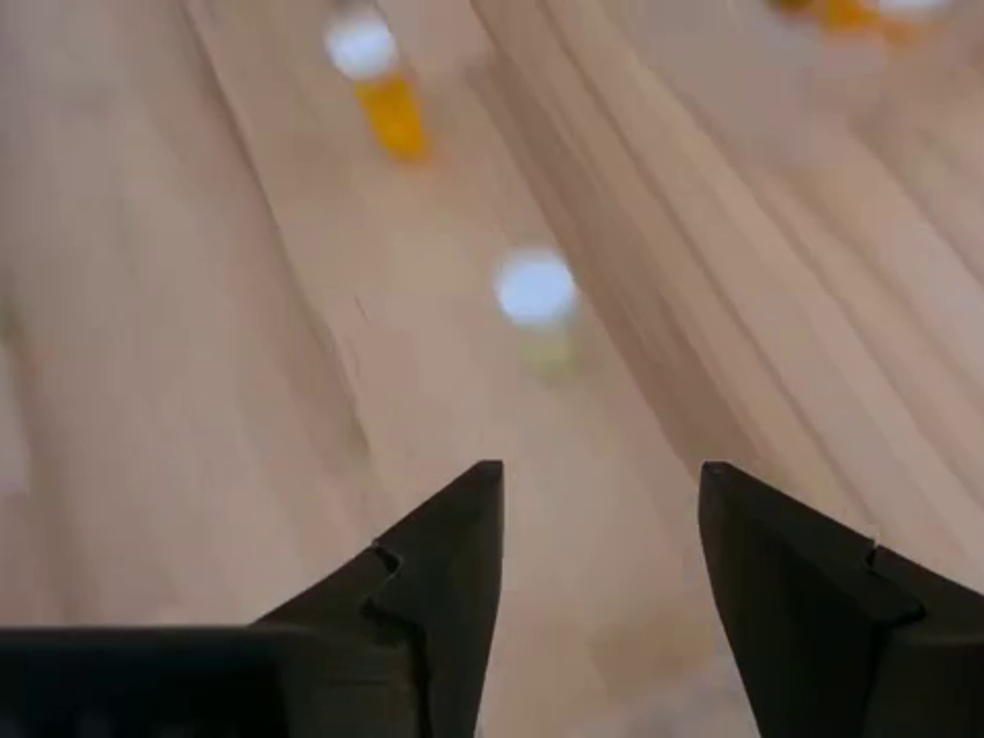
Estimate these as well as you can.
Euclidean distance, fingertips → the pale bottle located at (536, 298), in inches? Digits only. 4.7
